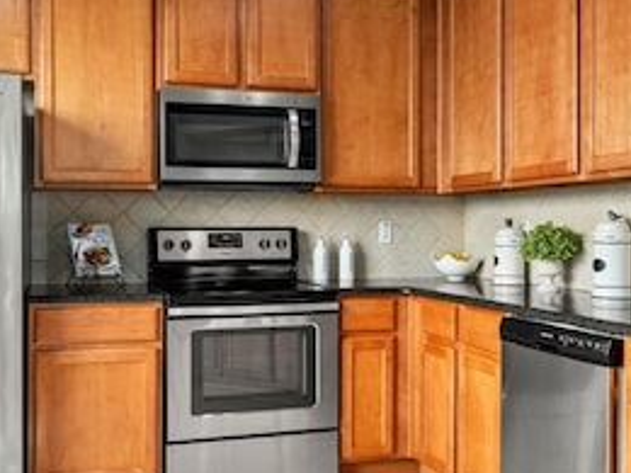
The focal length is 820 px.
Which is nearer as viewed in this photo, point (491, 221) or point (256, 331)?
point (256, 331)

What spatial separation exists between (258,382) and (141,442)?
534 millimetres

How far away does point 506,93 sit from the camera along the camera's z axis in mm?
3462

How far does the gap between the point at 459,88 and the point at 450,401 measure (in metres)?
1.46

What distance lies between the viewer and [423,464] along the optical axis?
12.1 feet

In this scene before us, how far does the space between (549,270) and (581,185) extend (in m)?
0.40

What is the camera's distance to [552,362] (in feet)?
8.65

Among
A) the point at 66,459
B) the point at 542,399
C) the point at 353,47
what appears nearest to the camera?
the point at 542,399

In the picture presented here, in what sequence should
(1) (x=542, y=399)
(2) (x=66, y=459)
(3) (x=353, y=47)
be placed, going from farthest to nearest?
1. (3) (x=353, y=47)
2. (2) (x=66, y=459)
3. (1) (x=542, y=399)

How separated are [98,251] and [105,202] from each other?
247 mm

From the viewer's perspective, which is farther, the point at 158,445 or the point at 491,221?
the point at 491,221

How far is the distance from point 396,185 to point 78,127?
152 centimetres

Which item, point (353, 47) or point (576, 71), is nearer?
point (576, 71)

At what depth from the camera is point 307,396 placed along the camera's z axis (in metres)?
3.54

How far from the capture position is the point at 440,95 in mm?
4046

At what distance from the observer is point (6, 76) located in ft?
9.85

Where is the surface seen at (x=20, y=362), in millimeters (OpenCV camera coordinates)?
(-1103, 470, 3052)

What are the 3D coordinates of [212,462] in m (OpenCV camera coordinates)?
(-0.43, 0.93, 3.40)

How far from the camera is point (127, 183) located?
3582 mm

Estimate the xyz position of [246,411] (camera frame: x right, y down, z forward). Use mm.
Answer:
(-292, 733, 3453)

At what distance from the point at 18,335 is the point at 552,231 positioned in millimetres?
2176

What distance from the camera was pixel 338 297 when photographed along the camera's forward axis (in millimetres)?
3600

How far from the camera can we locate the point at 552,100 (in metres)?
3.13
